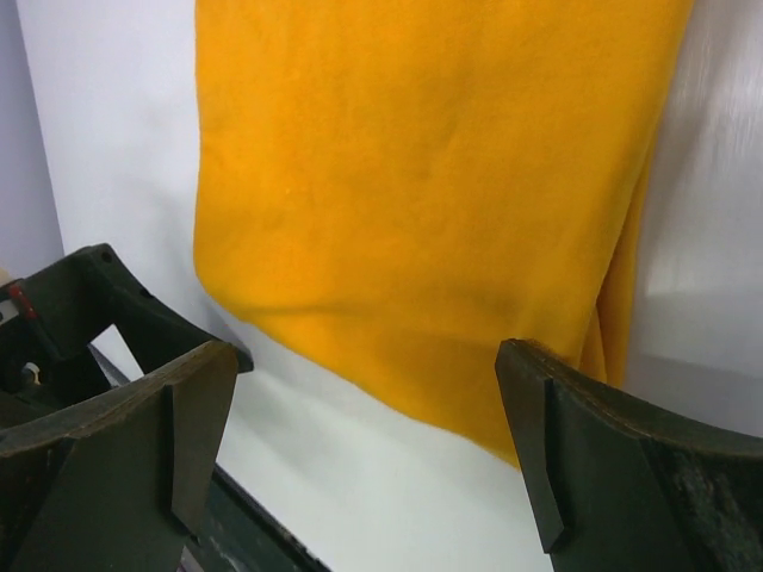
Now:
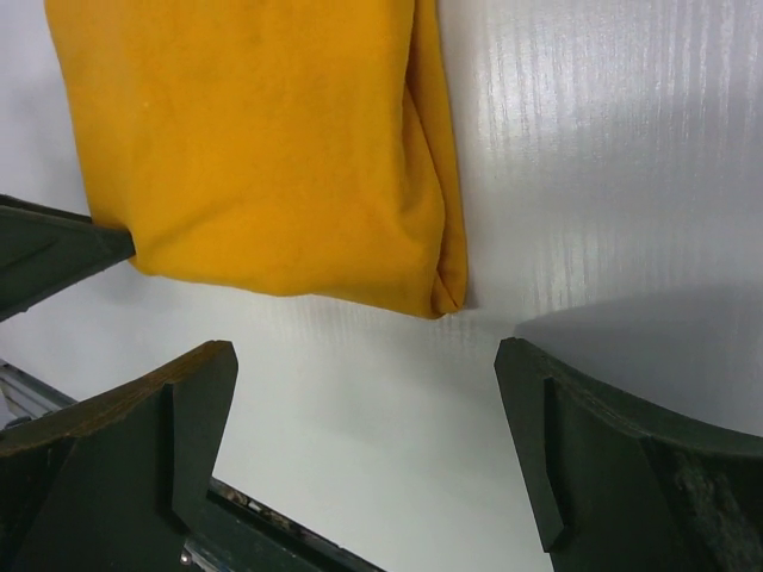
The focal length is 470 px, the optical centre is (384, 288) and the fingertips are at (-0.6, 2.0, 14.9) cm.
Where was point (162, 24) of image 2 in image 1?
[321, 127]
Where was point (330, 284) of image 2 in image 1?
[464, 428]
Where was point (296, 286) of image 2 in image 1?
[428, 416]
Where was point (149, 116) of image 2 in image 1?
[287, 200]
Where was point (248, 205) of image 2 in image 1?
[377, 316]
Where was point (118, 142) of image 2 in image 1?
[250, 208]
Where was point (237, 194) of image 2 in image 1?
[366, 302]
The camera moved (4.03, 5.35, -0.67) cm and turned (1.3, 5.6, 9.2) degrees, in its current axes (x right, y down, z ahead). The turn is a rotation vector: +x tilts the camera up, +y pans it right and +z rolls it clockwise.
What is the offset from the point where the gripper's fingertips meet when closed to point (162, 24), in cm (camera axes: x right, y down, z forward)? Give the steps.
In image 1: (321, 127)
Lens distortion: small
Without the rotation = (321, 127) rotated by (-1.3, -5.6, -9.2) degrees = (250, 152)
Parallax in y = 152 - 24 = 128 px
Pixels from centre = 152 - 288 = -136 px
Depth = (focal length * move down - pixels from centre * move ahead) / parallax = (470 * 5.35 - (-136) * (-0.67)) / 128 = (2514.5 - 91.12) / 128 = 2423.38 / 128 = 18.9 cm
Right of the camera: about -9.1 cm
Down from the camera: about -10.8 cm
Offset = (right, down, depth) - fingertips = (-9.1, -10.8, 18.9) - (-0.6, 2.0, 14.9) = (-8.5, -12.8, 4.0) cm
Between the fingers? no
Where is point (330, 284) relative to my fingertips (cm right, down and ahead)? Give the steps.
In image 1: (464, 428)
Lens distortion: small
Without the rotation = (464, 428) rotated by (-1.3, -5.6, -9.2) degrees = (440, 427)
Parallax in y = 427 - 284 = 143 px
Pixels from centre = 427 - 288 = 139 px
Depth = (focal length * move down - pixels from centre * move ahead) / parallax = (470 * 5.35 - 139 * (-0.67)) / 143 = (2514.5 - (-93.13)) / 143 = 2607.63 / 143 = 18.2 cm
Right of the camera = (x - centre x) * depth / focal length = (330 - 384) * 18.2 / 470 = -2.1 cm
Down from the camera = (y - centre y) * depth / focal length = (284 - 288) * 18.2 / 470 = -0.2 cm
Offset = (right, down, depth) - fingertips = (-2.1, -0.2, 18.2) - (-0.6, 2.0, 14.9) = (-1.5, -2.2, 3.3) cm
Between the fingers? no
